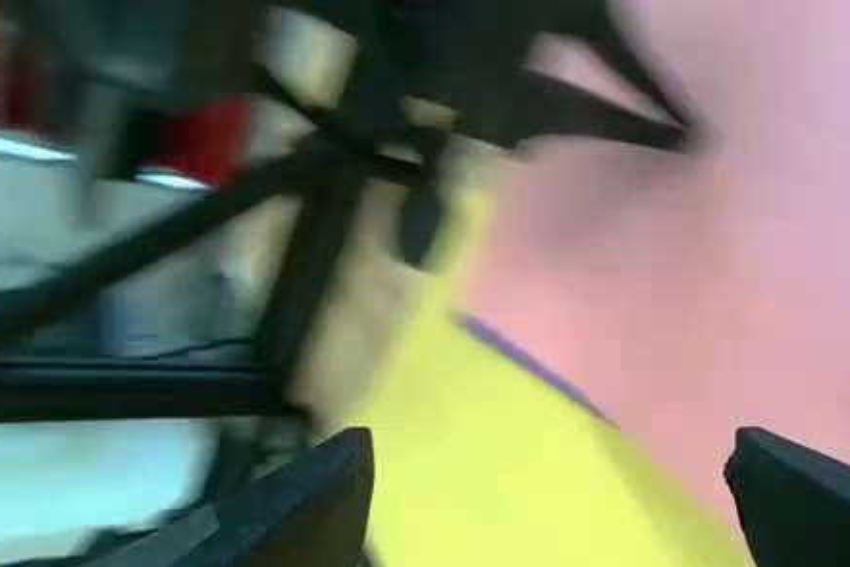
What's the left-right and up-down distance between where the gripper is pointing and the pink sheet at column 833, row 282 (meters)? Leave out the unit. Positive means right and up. 0.104, 0.002
